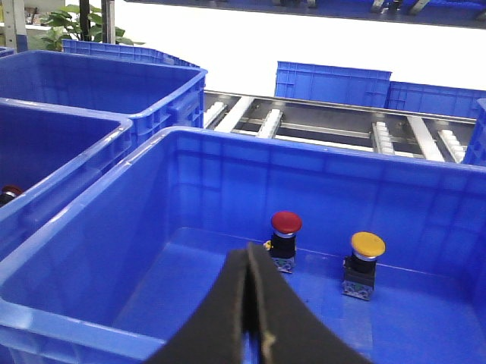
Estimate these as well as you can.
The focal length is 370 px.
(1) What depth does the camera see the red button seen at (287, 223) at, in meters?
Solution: 0.448 meters
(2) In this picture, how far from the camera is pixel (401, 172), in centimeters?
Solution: 43.2 centimeters
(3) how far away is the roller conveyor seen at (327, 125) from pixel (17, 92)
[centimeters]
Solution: 76.4 centimeters
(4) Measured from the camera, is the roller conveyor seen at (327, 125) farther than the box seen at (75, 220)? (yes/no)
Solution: Yes
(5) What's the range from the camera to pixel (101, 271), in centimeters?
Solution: 36.2 centimeters
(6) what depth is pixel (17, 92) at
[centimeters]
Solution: 80.8 centimeters
